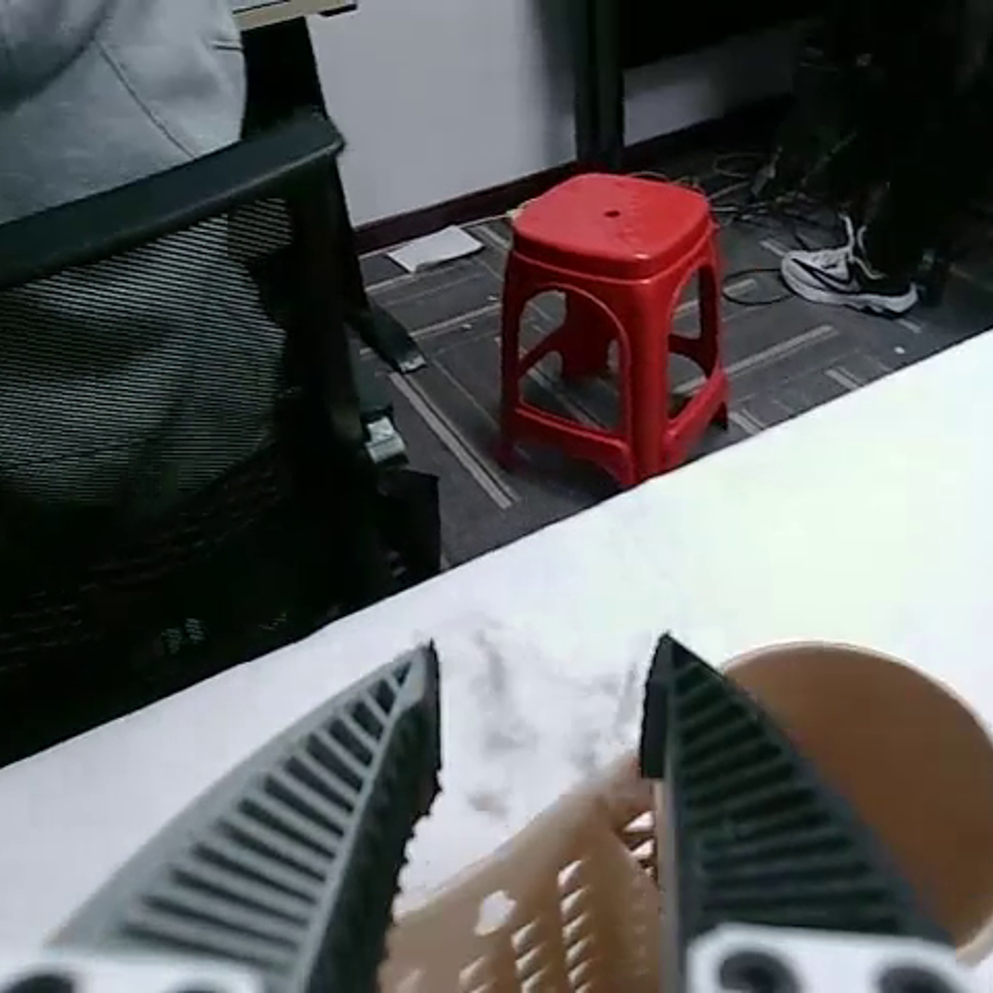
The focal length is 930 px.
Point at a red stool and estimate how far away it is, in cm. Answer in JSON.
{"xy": [613, 313], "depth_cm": 132.8}
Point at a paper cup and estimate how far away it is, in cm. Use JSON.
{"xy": [886, 787], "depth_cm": 21.8}
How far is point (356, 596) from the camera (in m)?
0.815
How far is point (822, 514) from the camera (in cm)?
49.2
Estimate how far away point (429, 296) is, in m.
1.987
